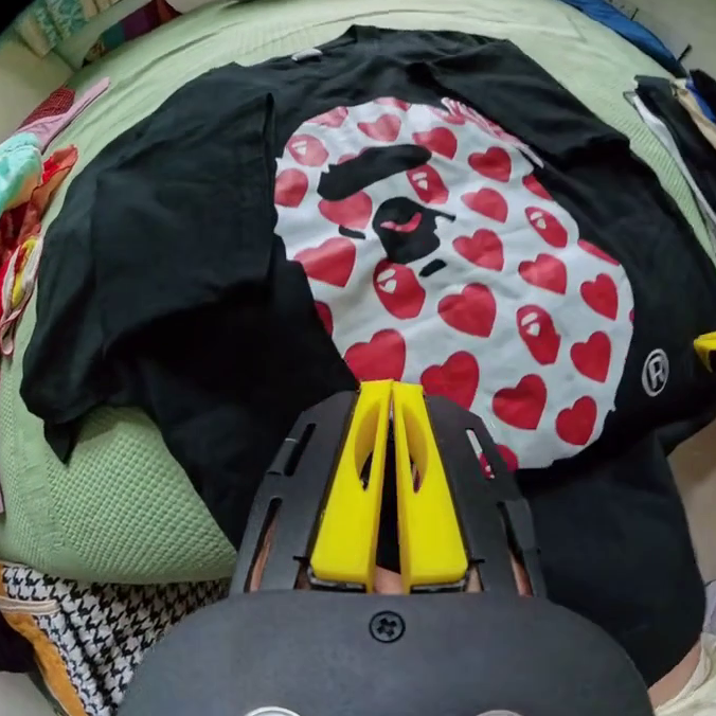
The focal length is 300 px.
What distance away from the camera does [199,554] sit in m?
0.191

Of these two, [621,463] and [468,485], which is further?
[621,463]

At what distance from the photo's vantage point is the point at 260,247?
0.184 m

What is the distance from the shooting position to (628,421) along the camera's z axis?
0.173 metres

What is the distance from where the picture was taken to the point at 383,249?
0.649 feet

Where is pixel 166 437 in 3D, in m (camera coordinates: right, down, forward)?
(-0.124, 0.046, 0.165)

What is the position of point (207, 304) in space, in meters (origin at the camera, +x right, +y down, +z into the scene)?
(-0.092, -0.034, 0.170)

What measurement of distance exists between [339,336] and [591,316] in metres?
0.185

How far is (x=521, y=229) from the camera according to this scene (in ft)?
0.654

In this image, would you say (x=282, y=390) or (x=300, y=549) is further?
(x=282, y=390)

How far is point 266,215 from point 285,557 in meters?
0.202

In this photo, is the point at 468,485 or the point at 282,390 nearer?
the point at 468,485

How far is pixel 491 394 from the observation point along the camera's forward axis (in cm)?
18.4

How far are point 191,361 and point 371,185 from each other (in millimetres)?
177

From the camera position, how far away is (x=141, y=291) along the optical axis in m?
0.184

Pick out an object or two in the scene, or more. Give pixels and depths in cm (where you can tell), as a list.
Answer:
- green bed [124, 500]
- black T-shirt [188, 235]: 19.9 cm

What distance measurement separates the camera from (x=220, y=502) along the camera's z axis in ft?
0.537

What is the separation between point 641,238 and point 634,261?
3.6 cm
